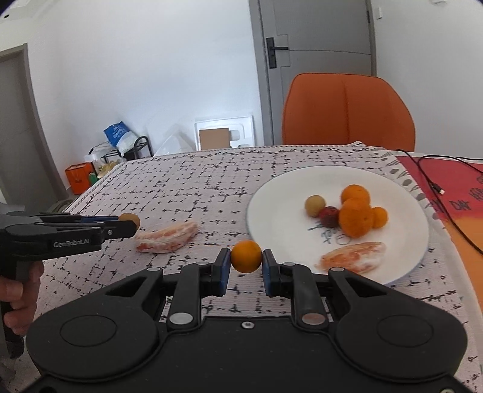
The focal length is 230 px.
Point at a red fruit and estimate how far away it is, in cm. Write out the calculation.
Position in the image: (329, 214)
Endpoints: (329, 206), (329, 227)
Span in the image = 227 - 206 = 21 px
Real span ≈ 2.4 cm
Depth = focal length · real span / span in the image = 230 · 2.4 / 21 = 26.3 cm
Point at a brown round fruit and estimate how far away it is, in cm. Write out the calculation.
Position in the image: (314, 203)
Endpoints: (307, 213), (320, 196)
Span in the image = √((320 - 307)² + (213 - 196)²) = 21 px
Real span ≈ 2.6 cm
Depth = focal length · real span / span in the image = 230 · 2.6 / 21 = 28.5 cm
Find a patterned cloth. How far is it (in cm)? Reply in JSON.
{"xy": [208, 187], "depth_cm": 36.3}
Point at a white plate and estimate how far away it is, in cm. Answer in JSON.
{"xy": [279, 223], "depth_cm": 25.9}
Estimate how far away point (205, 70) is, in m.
1.466
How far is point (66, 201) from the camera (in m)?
1.990
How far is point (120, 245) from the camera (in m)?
0.269
